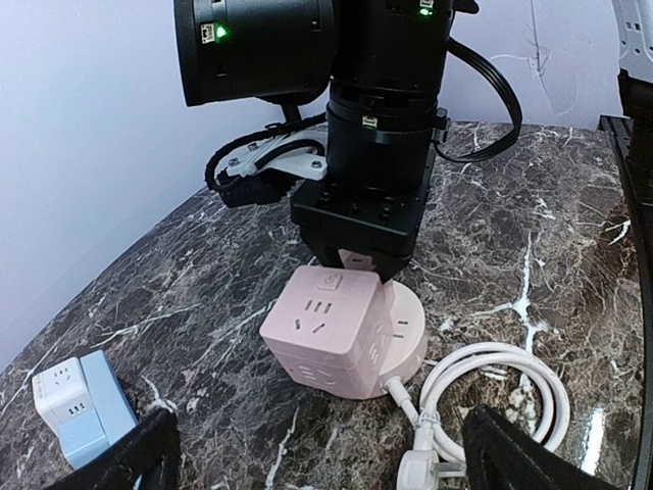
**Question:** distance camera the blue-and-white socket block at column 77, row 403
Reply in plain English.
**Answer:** The photo places the blue-and-white socket block at column 77, row 403 at a depth of 239 mm.

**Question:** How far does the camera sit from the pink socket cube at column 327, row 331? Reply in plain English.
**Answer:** The pink socket cube at column 327, row 331 is at a depth of 186 mm.

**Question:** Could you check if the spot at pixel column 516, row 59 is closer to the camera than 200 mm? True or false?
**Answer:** False.

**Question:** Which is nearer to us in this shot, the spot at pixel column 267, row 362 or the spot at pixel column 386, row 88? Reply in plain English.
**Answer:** Of the spot at pixel column 267, row 362 and the spot at pixel column 386, row 88, the one in front from the camera's view is the spot at pixel column 386, row 88.

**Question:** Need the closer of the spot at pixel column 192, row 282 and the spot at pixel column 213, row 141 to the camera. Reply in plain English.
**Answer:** Of the spot at pixel column 192, row 282 and the spot at pixel column 213, row 141, the one in front from the camera's view is the spot at pixel column 192, row 282.

